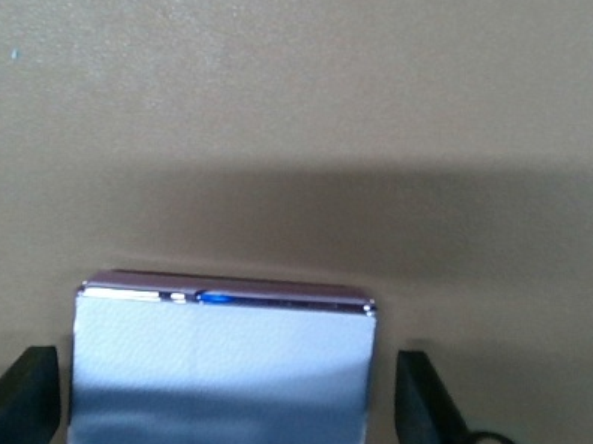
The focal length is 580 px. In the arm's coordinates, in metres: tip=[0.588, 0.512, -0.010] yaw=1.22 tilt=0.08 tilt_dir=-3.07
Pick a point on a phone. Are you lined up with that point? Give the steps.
Phone: at (223, 407)
Where the gripper would land: (233, 365)
Offset right in the image: about -0.001 m
Offset up in the image: about 0.000 m
Image right, in the arm's axes = (cos(yaw), sin(yaw)) = (cos(1.22), sin(1.22)) = (0.344, 0.939)
Image up, in the arm's axes = (-sin(yaw), cos(yaw)) = (-0.939, 0.344)
Move = offset right * image right + offset up * image up = -0.001 * (0.344, 0.939) + 0.000 * (-0.939, 0.344) = (0.000, -0.001) m
Goal = tip + move = (0.588, 0.512) + (0.000, -0.001) = (0.588, 0.511) m
Distance to move = sqrt(0.000^2 + (-0.001)^2) = 0.001 m
Lined up (within 0.02 m)? 0.001 < 0.02, so yes
